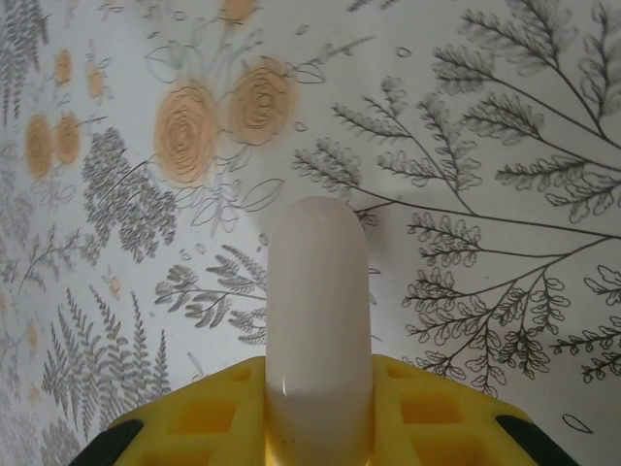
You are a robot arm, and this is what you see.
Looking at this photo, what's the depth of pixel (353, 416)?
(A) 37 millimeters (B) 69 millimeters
B
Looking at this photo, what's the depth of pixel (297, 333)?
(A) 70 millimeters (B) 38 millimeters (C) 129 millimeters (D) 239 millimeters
A
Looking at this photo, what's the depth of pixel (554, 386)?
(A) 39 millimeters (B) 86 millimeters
B
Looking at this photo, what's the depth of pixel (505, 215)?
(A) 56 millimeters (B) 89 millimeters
B
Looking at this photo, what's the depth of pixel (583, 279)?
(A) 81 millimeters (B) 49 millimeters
A
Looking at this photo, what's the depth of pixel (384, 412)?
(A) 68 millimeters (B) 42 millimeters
A
